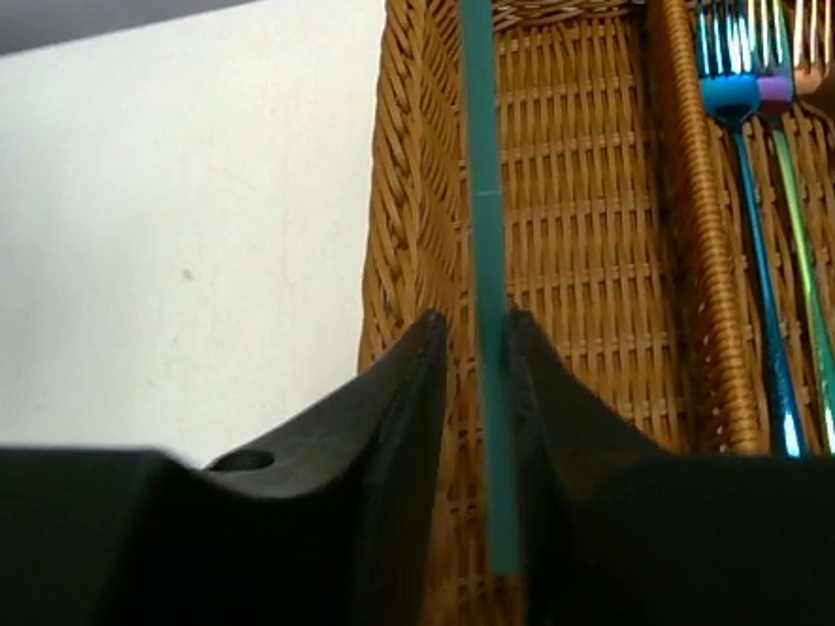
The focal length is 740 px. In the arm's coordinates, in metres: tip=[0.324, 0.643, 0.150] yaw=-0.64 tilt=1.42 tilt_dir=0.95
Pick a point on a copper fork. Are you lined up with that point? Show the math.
Copper fork: pixel (828, 93)
Going straight down, the gripper lands at: (529, 469)
Offset right in the image ≈ 0.123 m
Offset up in the image ≈ 0.141 m
Image right, in the arm's axes = (cos(yaw), sin(yaw)) = (cos(-0.64), sin(-0.64)) = (0.802, -0.597)
Image up, in the arm's axes = (-sin(yaw), cos(yaw)) = (0.597, 0.802)
Move = offset right * image right + offset up * image up = 0.123 * (0.802, -0.597) + 0.141 * (0.597, 0.802) = (0.183, 0.040) m
New position = tip + move = (0.324, 0.643) + (0.183, 0.040) = (0.507, 0.683) m
Distance to move = sqrt(0.183^2 + 0.040^2) = 0.187 m
Lined up (within 0.02 m)? 0.187 >= 0.02, so no
